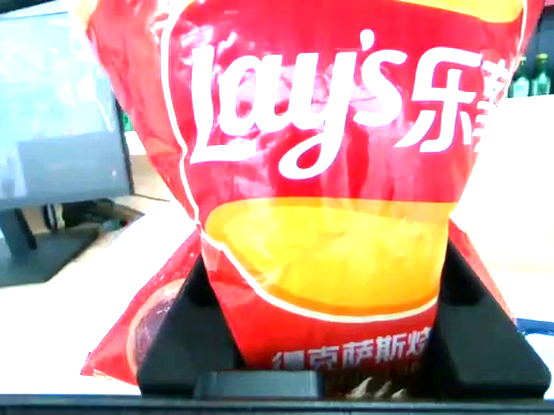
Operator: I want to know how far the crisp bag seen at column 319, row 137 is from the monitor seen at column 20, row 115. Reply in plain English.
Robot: approx 65.1 cm
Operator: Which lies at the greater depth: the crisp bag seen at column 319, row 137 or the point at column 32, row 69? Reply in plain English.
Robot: The point at column 32, row 69, it's more distant.
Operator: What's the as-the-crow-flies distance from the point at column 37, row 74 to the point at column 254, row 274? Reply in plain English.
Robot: Best guess: 63.6 cm.
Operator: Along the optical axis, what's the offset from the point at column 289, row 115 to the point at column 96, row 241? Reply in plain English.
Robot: 62.4 cm, approximately.
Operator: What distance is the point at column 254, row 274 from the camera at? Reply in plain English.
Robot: Estimated at 6.4 cm.
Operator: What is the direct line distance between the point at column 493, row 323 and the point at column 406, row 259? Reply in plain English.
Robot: Best guess: 2.7 cm.
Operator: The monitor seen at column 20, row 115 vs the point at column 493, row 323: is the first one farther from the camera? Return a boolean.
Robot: true
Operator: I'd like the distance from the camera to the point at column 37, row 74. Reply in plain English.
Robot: About 56.2 cm from the camera.
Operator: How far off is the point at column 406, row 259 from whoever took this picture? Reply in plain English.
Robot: I'd estimate 6.5 cm.
